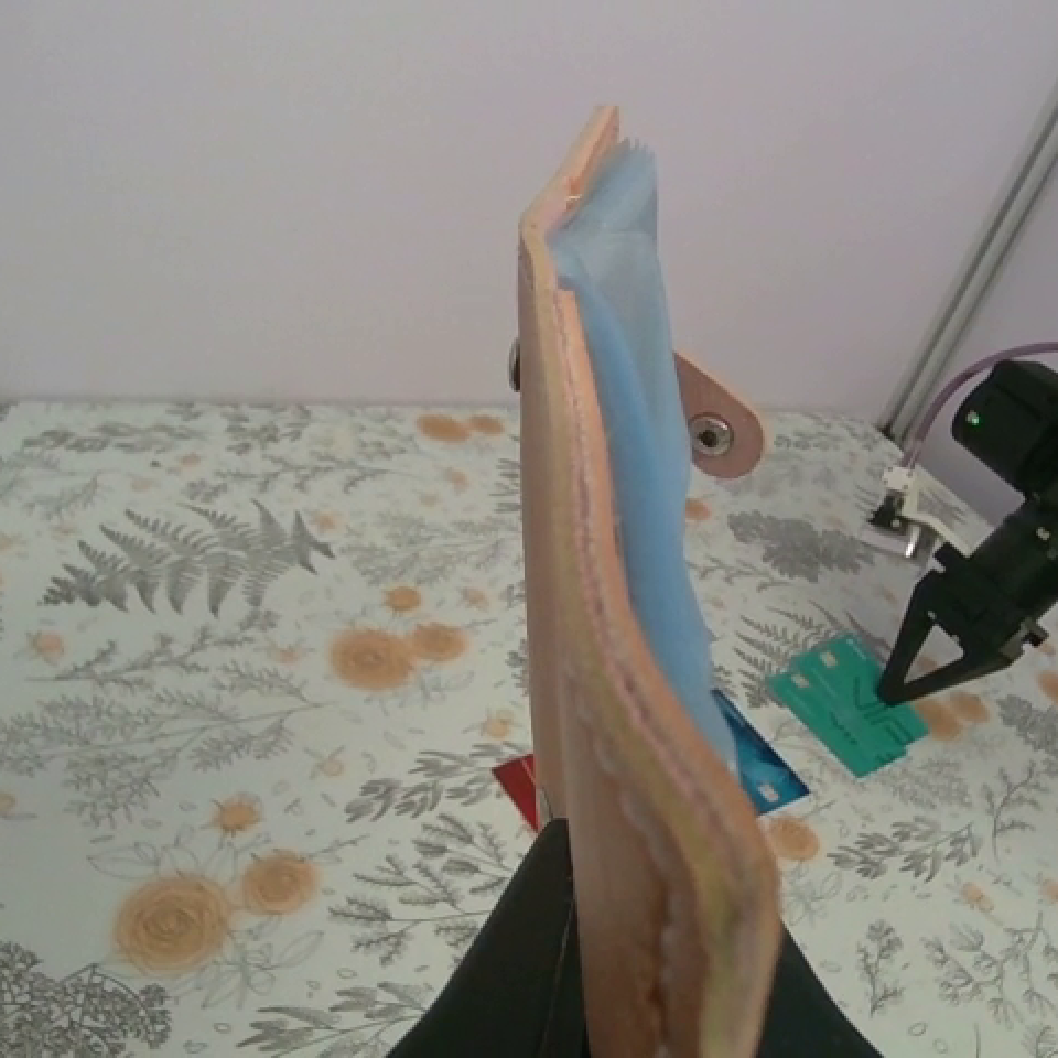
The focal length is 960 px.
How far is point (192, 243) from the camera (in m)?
0.593
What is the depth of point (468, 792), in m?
0.458
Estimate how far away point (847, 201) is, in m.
0.841
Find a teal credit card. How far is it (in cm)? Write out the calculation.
Position in the image: (865, 728)
Edge pixels: (802, 652), (898, 756)
Span in pixels = sqrt((898 - 802)**2 + (756 - 652)**2) = 142 px
Real span ~ 9.0 cm
Distance from the camera = focal length * real span / span in pixels = 960 * 9.0 / 142 = 60.8 cm
